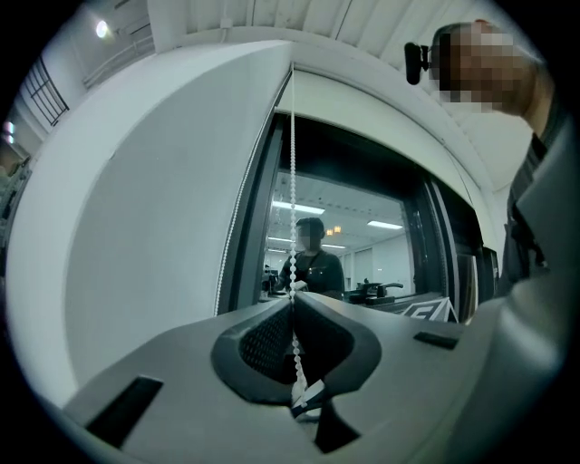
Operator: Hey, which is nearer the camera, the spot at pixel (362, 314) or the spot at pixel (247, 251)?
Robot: The spot at pixel (362, 314).
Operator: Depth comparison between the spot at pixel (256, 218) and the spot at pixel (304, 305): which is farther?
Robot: The spot at pixel (256, 218).
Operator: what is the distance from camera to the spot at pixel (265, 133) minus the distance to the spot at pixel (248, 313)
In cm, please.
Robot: 28.5 centimeters.
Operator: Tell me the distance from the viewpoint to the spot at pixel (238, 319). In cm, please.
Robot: 6.6 centimeters.
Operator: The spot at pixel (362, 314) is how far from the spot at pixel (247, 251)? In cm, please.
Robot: 26.2 centimeters.
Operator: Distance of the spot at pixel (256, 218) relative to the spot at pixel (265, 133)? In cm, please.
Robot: 27.1 centimeters.
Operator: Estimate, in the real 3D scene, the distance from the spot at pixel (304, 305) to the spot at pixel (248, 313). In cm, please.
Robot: 3.9 centimeters.
